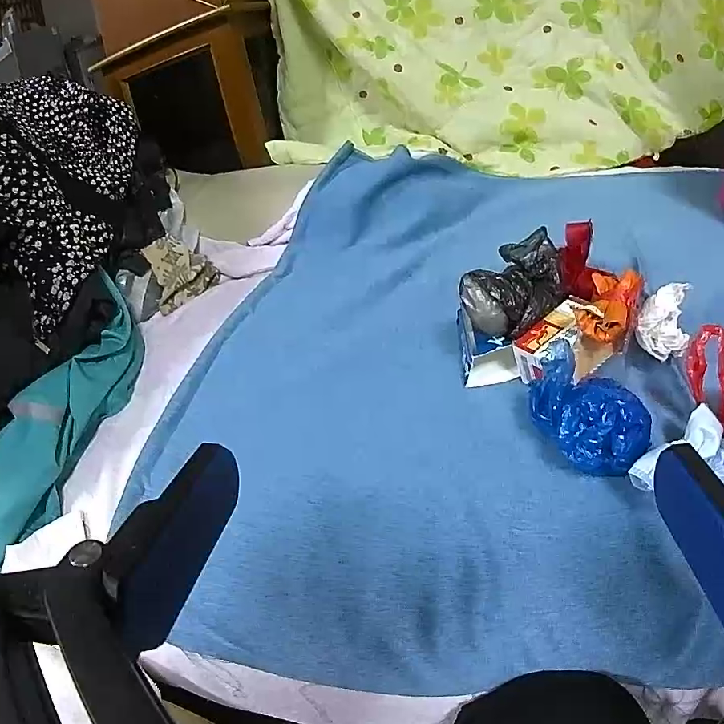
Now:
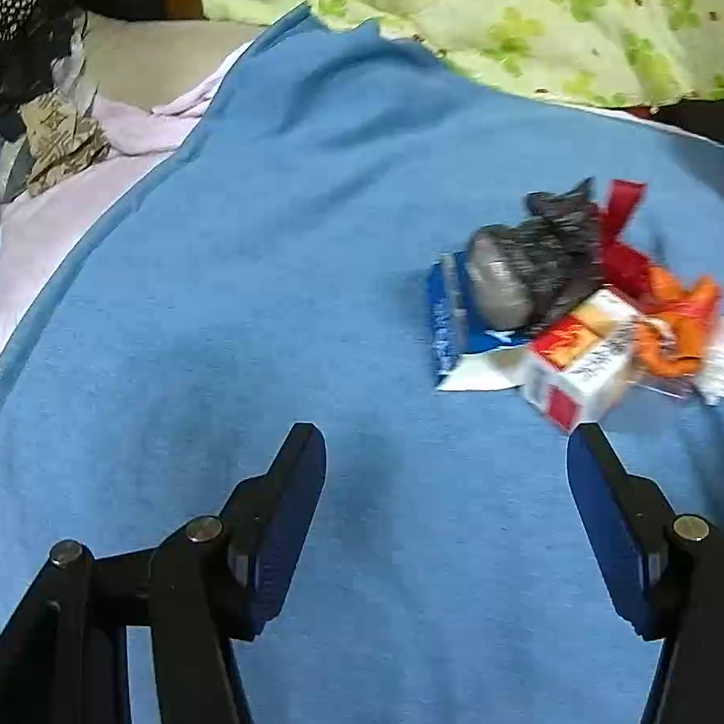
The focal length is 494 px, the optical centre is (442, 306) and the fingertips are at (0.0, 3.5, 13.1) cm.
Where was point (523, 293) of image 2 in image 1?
[497, 307]
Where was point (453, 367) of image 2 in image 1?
[470, 368]
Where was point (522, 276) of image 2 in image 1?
[494, 297]
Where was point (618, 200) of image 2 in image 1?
[572, 237]
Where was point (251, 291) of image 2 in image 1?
[340, 350]
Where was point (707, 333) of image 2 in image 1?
[638, 308]
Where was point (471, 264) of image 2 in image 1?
[464, 297]
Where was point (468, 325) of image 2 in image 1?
[475, 339]
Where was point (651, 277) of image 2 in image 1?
[594, 280]
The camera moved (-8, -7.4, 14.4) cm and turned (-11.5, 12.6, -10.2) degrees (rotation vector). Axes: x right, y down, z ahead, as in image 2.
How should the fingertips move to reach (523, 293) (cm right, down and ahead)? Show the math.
In image 1: (497, 307)
Lens distortion: small
With the camera's turn undone = (497, 307) rotated by (11.5, -12.6, 10.2) degrees = (396, 207)
Shift in x = 396 - 523 = -127 px
Pixels from centre = 396 - 442 = -46 px
Depth = (focal length * move right - pixels from centre * move ahead) / shift = (494 * (-8) - (-46) * 14.4) / (-127) = (-3952 - (-662.4)) / (-127) = -3289.6 / (-127) = 25.9 cm
Right of the camera = (x - centre x) * depth / focal length = (523 - 442) * 25.9 / 494 = 4.2 cm
Down from the camera = (y - centre y) * depth / focal length = (293 - 306) * 25.9 / 494 = -0.7 cm
From the fingertips = (right, down, depth) - fingertips = (4.2, -0.7, 25.9) - (0.0, 3.5, 13.1) = (4.2, -4.2, 12.8) cm
Between the fingers? no
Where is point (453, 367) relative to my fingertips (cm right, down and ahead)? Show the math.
In image 1: (470, 368)
Lens distortion: small
With the camera's turn undone = (470, 368) rotated by (11.5, -12.6, 10.2) degrees = (358, 263)
Shift in y = 263 - 367 = -104 px
Pixels from centre = 263 - 306 = -43 px
Depth = (focal length * move down - pixels from centre * move ahead) / shift = (494 * (-7.4) - (-43) * 14.4) / (-104) = (-3655.6 - (-619.2)) / (-104) = -3036.4 / (-104) = 29.2 cm
Right of the camera = (x - centre x) * depth / focal length = (453 - 442) * 29.2 / 494 = 0.7 cm
Down from the camera = (y - centre y) * depth / focal length = (367 - 306) * 29.2 / 494 = 3.6 cm
From the fingertips = (right, down, depth) - fingertips = (0.7, 3.6, 29.2) - (0.0, 3.5, 13.1) = (0.7, 0.1, 16.1) cm
Between the fingers? no
